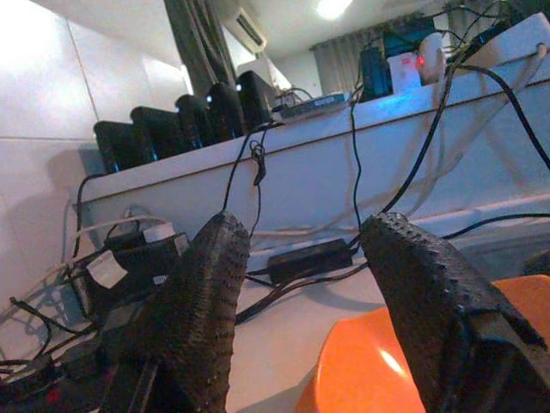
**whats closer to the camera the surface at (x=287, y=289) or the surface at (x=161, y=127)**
The surface at (x=287, y=289)

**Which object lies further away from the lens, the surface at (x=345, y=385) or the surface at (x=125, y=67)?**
The surface at (x=125, y=67)

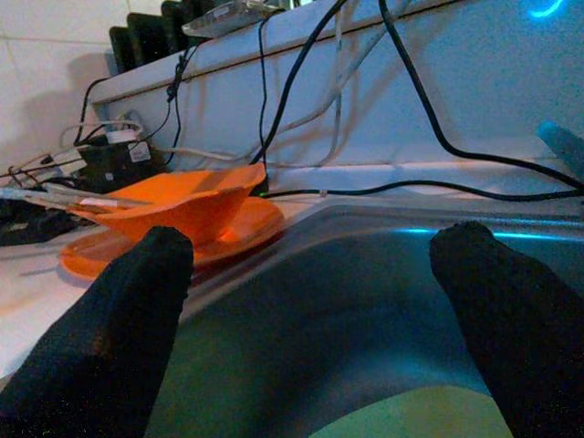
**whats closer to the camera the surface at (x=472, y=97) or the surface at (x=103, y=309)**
The surface at (x=103, y=309)

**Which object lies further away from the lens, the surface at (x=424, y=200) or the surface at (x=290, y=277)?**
The surface at (x=424, y=200)

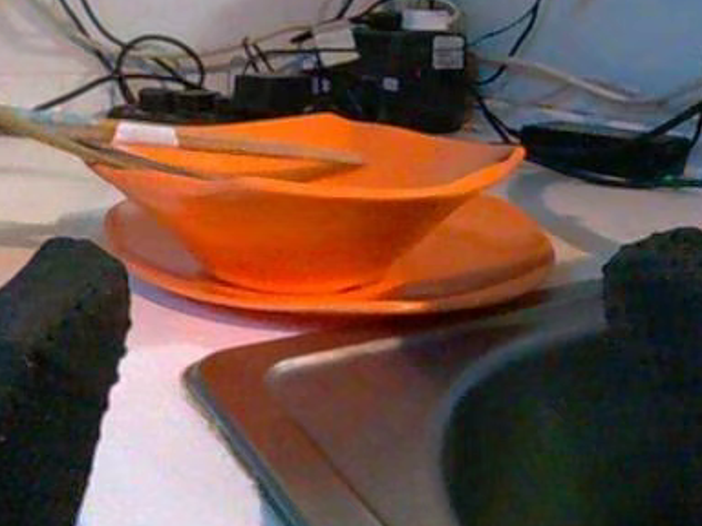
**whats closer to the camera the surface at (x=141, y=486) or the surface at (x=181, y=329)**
The surface at (x=141, y=486)

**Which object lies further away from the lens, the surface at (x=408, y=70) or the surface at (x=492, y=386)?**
The surface at (x=408, y=70)

